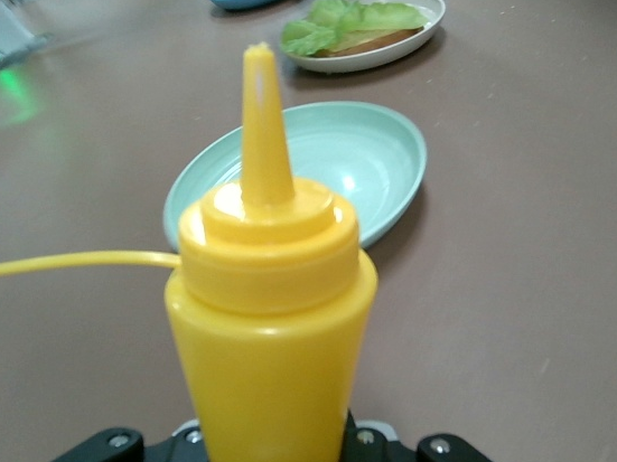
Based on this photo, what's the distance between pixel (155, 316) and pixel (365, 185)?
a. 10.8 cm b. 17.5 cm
b. 17.5 cm
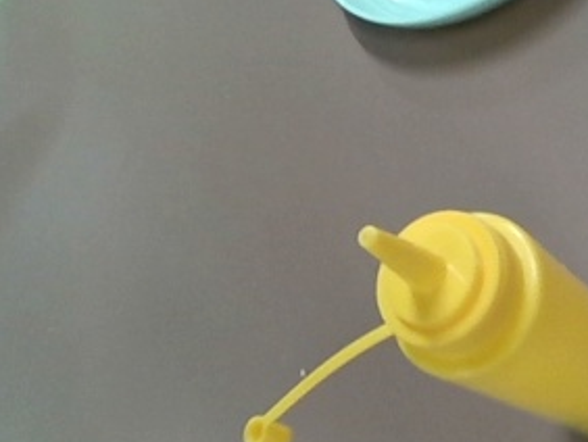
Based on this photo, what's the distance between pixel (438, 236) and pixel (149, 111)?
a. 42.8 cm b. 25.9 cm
a. 42.8 cm
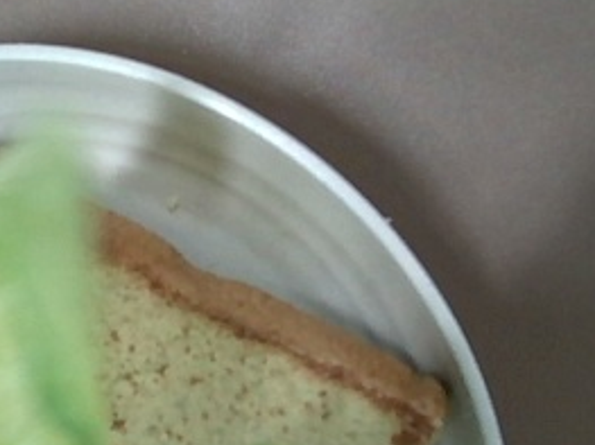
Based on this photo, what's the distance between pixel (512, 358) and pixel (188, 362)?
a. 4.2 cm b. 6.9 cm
b. 6.9 cm
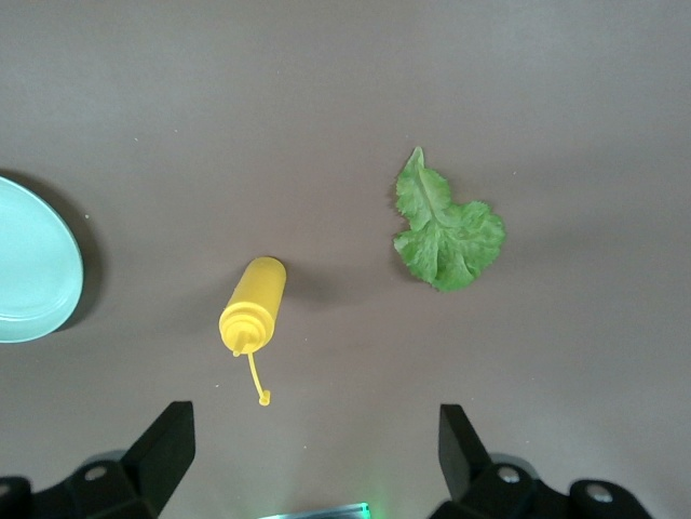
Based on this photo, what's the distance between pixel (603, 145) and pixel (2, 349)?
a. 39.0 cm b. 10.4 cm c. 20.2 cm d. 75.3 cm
d. 75.3 cm
